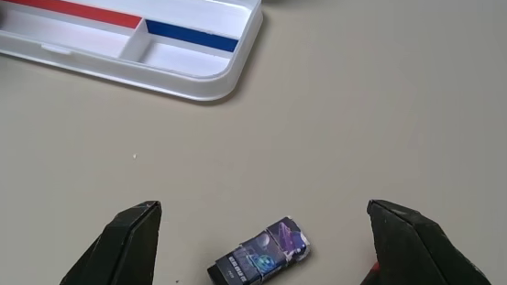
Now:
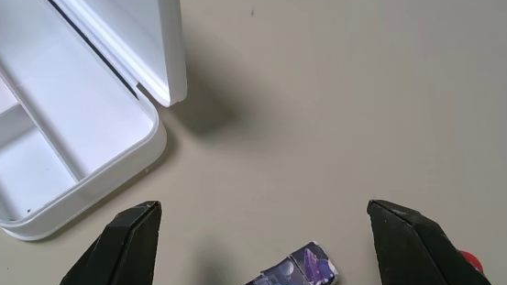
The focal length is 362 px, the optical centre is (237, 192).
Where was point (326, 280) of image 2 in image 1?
[299, 250]
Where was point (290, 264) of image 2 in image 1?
[266, 236]
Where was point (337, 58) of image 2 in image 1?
[311, 49]
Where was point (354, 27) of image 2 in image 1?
[327, 20]
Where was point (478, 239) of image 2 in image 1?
[435, 212]
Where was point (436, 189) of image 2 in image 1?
[399, 168]
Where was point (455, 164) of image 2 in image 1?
[416, 146]
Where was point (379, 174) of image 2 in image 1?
[348, 156]
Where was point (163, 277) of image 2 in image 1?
hidden
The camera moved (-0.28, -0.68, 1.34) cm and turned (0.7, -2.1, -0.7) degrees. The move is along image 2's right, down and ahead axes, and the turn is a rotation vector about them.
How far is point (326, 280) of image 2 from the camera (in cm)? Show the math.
Match in image 1: (299, 250)
Lens distortion: small
With the camera's turn undone = (299, 250) rotated by (-0.7, 2.1, 0.7) degrees = (312, 256)
Shift in y = 256 - 280 = -24 px
Pixels from centre = 256 - 192 = 64 px
Depth = (focal length * move down - pixels from centre * move ahead) / shift = (362 * (-0.68) - 64 * 1.34) / (-24) = (-246.16 - 85.76) / (-24) = -331.92 / (-24) = 13.8 cm
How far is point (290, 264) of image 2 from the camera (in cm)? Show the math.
Match in image 1: (266, 236)
Lens distortion: small
With the camera's turn undone = (266, 236) rotated by (-0.7, 2.1, 0.7) degrees = (279, 241)
Shift in y = 241 - 264 = -23 px
Pixels from centre = 241 - 192 = 49 px
Depth = (focal length * move down - pixels from centre * move ahead) / shift = (362 * (-0.68) - 49 * 1.34) / (-23) = (-246.16 - 65.66) / (-23) = -311.82 / (-23) = 13.6 cm
